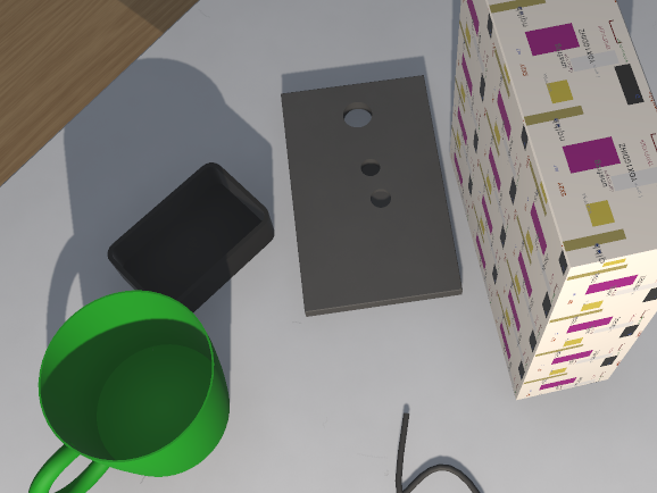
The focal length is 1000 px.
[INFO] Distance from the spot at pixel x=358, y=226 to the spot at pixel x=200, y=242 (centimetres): 10
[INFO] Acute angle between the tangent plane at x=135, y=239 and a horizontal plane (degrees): 90
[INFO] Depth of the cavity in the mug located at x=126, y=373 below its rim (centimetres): 8
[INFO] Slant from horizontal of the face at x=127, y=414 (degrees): 0
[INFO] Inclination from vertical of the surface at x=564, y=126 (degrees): 90
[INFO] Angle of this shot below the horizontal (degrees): 68
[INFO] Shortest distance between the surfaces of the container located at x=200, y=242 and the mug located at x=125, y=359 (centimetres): 1
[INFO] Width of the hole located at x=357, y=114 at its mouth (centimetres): 2
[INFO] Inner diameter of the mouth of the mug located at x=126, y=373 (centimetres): 9
